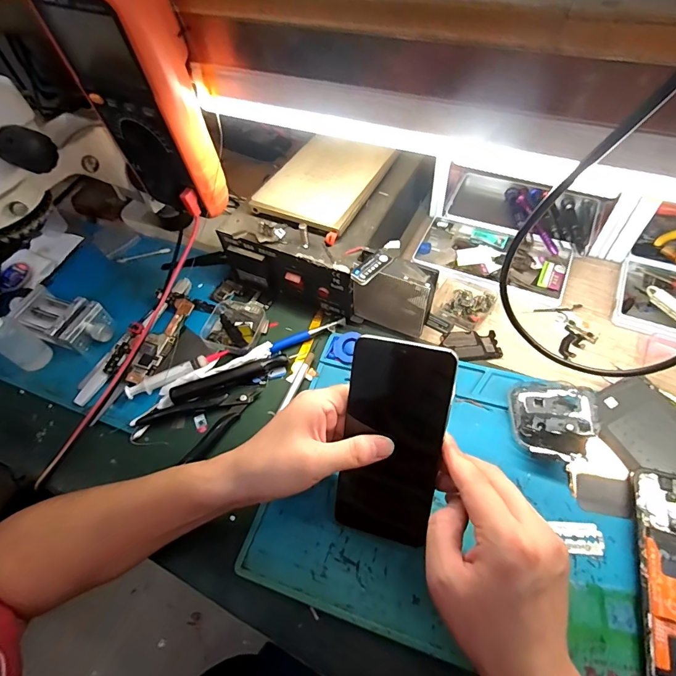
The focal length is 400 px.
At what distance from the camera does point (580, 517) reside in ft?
1.072

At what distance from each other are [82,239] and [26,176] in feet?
0.843

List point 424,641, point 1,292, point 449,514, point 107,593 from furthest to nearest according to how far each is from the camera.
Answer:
point 107,593 > point 1,292 > point 424,641 > point 449,514

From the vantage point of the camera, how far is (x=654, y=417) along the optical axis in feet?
1.162

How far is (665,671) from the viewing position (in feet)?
0.851

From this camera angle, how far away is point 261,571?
32.1 cm

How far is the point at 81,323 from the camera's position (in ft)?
1.478

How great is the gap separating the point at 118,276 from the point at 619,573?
0.630 m

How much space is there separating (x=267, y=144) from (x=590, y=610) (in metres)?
0.656

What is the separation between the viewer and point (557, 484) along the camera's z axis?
1.123 feet

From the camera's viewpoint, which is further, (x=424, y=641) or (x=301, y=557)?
(x=301, y=557)

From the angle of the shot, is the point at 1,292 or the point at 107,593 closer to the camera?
the point at 1,292

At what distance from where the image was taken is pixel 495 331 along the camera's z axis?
444 millimetres

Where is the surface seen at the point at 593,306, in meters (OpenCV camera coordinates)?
(0.289, -0.035, 0.451)

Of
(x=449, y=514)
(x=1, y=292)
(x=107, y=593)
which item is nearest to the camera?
(x=449, y=514)

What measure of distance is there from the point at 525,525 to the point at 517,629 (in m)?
0.052

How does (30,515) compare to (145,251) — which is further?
(145,251)

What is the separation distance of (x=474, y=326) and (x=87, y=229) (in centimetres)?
56.9

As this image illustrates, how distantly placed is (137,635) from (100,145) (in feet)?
3.490

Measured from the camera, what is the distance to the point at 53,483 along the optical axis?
380 millimetres

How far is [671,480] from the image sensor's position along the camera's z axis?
32.4 centimetres

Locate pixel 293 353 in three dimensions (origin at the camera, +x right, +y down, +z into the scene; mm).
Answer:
(-49, 17, 443)

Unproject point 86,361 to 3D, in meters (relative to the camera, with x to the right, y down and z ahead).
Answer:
(-0.292, 0.027, 0.461)
